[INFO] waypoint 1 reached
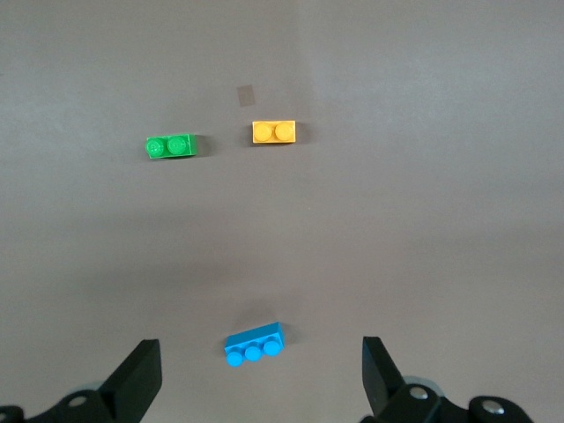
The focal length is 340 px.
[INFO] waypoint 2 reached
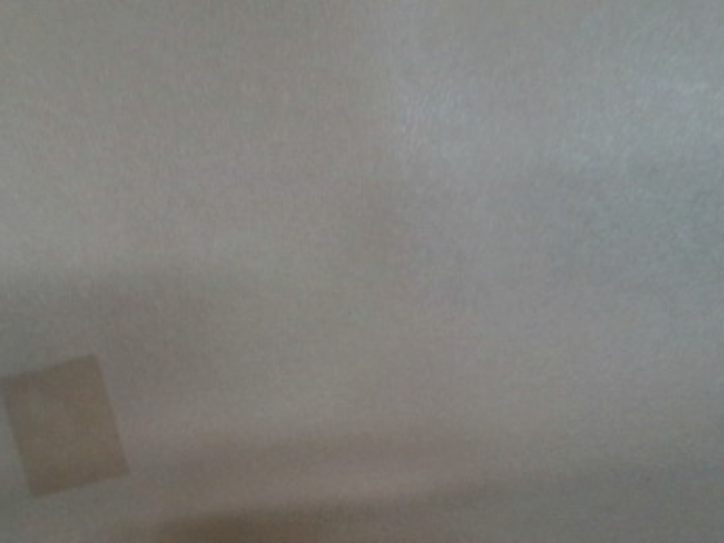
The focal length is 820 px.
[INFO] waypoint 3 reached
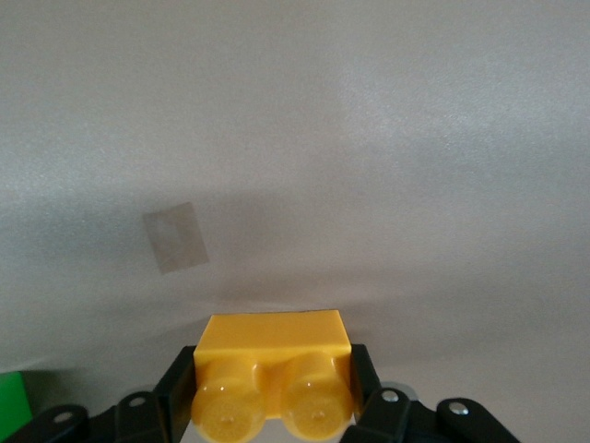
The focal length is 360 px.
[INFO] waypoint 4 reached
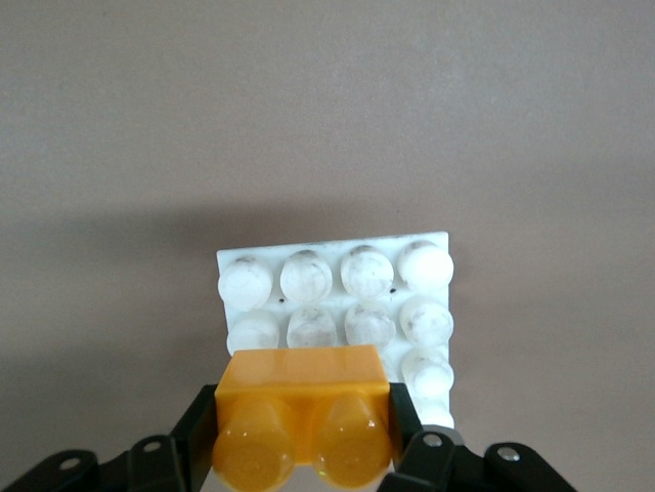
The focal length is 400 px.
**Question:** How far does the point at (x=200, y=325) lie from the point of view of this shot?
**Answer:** 22.5 cm

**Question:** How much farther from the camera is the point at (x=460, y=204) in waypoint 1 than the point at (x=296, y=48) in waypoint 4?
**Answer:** 35.8 cm

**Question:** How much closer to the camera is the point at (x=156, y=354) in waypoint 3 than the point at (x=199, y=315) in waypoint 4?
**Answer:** 5.2 cm

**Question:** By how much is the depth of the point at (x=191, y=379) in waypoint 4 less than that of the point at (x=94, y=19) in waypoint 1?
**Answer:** 26.6 cm

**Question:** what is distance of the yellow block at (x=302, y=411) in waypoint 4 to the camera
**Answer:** 13.5 cm

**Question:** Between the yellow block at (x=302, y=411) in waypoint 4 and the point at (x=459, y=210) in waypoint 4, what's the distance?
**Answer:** 13.6 cm

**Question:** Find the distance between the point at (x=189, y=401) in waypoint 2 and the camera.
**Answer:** 18.5 cm

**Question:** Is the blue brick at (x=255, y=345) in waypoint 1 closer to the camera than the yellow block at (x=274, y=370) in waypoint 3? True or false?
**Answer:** false

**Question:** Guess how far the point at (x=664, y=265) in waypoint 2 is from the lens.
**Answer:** 20.2 cm

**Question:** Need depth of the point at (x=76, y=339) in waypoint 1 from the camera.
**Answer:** 59.7 cm

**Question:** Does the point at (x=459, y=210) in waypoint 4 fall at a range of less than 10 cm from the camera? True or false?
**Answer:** false

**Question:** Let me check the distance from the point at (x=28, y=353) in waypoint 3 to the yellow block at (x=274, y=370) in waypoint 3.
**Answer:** 12.3 cm

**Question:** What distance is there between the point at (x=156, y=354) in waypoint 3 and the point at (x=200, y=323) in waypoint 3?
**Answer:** 2.7 cm

